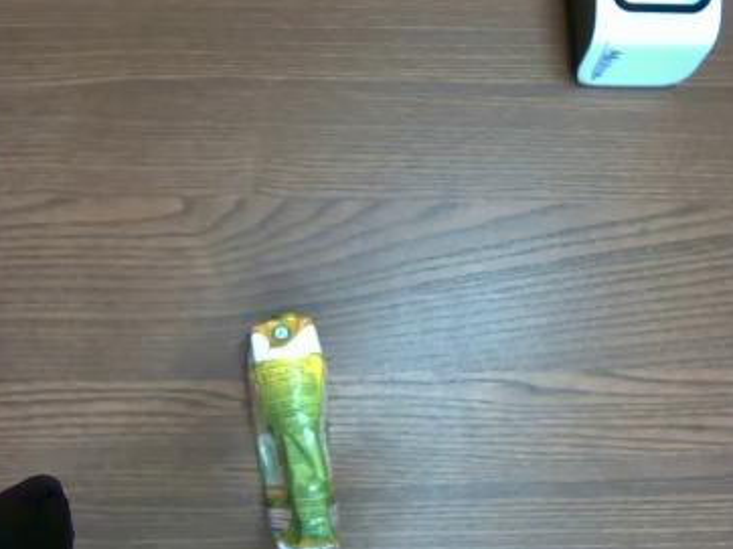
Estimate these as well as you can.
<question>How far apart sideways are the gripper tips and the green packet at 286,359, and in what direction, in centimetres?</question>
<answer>6.7 centimetres to the left.</answer>
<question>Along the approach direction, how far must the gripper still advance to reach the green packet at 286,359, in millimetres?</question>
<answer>247 millimetres.</answer>
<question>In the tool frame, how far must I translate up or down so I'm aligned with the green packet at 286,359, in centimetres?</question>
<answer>13.3 centimetres down.</answer>
